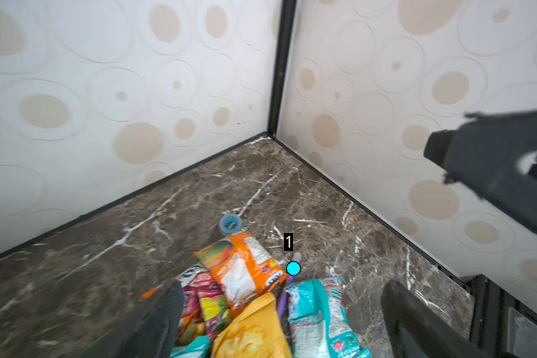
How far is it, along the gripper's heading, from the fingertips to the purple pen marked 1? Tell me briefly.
240 millimeters from the fingertips.
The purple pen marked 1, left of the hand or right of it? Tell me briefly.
Should be right.
